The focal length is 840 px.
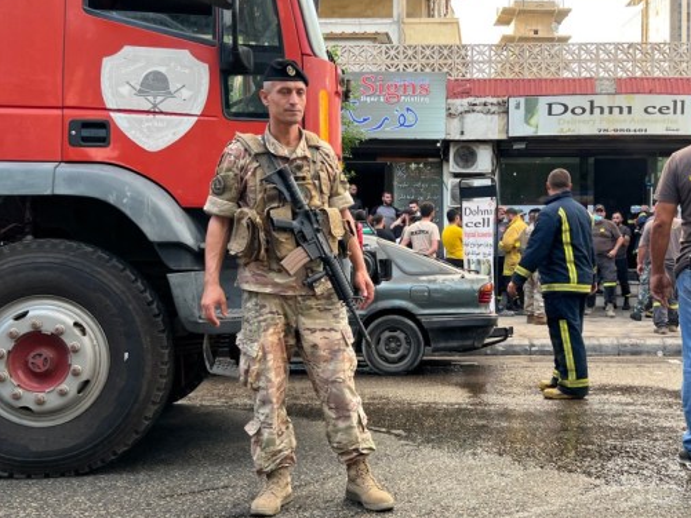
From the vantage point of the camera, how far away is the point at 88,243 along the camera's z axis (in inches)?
177

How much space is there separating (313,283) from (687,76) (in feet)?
50.7

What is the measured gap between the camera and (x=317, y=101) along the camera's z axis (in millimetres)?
4251

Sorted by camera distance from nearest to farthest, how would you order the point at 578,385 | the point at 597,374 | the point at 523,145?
the point at 578,385
the point at 597,374
the point at 523,145

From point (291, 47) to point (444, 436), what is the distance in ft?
7.99

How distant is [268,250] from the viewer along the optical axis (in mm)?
3627

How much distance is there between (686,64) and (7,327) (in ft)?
52.3

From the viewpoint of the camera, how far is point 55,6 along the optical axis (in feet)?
13.7

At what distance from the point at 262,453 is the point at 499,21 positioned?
134 ft

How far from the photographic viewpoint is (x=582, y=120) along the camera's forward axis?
16826 millimetres

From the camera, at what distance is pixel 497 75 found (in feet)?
56.9

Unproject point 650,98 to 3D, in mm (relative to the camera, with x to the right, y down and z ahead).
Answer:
(6198, -3269, 16628)

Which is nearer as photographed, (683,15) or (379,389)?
(379,389)

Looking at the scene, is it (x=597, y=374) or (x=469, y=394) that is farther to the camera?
(x=597, y=374)

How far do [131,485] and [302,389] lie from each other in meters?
3.06

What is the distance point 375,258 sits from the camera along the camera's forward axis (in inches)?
208

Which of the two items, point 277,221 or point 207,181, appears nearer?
point 277,221

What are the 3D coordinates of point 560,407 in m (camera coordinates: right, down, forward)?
(1.58, 1.09, 6.05)

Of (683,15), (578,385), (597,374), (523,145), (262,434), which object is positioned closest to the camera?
(262,434)

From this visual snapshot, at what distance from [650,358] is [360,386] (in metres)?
3.94

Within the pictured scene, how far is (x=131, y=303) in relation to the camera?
4.08 metres

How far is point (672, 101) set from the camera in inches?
654

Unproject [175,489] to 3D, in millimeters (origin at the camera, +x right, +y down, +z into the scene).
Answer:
(-783, 1071, 3945)
